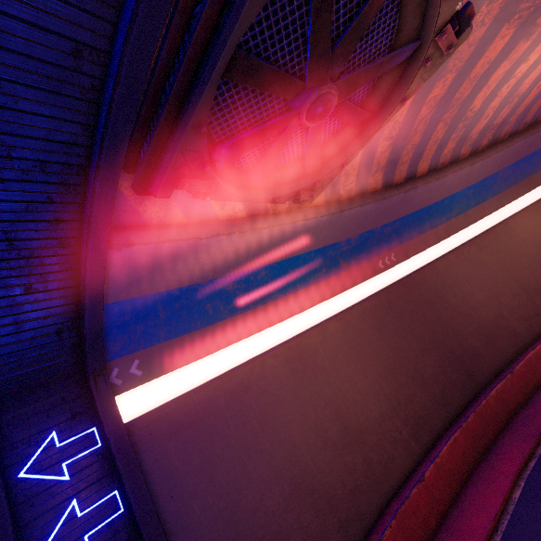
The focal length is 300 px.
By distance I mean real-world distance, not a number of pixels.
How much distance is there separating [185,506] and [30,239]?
699cm

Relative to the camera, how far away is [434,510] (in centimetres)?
991

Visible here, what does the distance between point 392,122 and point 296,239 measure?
5140mm

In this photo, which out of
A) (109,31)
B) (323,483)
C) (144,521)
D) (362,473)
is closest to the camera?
(109,31)

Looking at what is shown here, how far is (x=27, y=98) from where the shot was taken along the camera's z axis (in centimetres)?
391

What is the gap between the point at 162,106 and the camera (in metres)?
4.68

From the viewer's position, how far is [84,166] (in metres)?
5.01

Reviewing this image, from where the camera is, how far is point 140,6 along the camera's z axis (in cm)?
353

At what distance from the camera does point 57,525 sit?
548cm

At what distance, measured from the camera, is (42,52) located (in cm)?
363

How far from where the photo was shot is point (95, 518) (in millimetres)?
5835

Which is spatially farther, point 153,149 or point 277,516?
point 277,516

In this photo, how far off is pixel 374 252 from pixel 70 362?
1333cm

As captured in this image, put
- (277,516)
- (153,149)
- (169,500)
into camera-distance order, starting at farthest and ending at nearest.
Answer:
1. (277,516)
2. (169,500)
3. (153,149)

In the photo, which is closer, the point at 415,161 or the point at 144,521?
the point at 144,521

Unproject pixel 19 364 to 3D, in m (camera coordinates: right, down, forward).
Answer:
(-5.15, 1.92, 6.00)

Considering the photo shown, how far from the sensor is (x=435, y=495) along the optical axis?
33.5 feet

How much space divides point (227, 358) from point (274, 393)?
2007 millimetres

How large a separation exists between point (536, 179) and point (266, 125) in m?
22.7

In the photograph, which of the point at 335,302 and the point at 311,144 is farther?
the point at 335,302

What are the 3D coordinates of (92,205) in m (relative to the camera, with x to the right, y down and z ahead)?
(-3.16, -1.15, 5.25)

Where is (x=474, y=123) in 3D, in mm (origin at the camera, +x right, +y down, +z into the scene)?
(9631, -6914, 14217)

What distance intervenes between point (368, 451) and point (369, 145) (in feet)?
36.2
